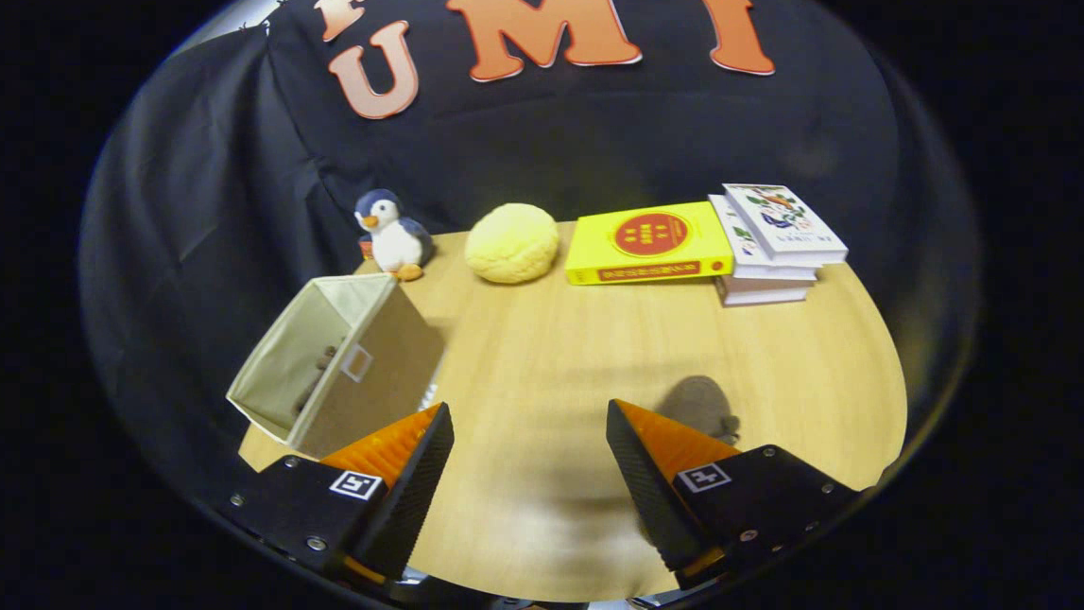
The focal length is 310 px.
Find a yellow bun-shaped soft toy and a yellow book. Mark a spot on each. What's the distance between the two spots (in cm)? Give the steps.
Yellow bun-shaped soft toy: at (512, 242), depth ≈ 50.7 cm
Yellow book: at (663, 242), depth ≈ 47.4 cm
Offset across the image ≈ 24.9 cm
Depth offset = 50.7 − 47.4 = 3.3 cm
Distance = √(offset across the image² + depth offset²) = √(24.9² + 3.3²) = 25.1 cm
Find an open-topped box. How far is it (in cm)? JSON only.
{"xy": [390, 367], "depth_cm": 34.6}
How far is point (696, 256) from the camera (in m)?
0.42
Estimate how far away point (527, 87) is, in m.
0.55
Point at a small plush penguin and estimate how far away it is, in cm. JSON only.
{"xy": [403, 247], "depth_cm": 63.7}
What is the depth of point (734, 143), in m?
0.49
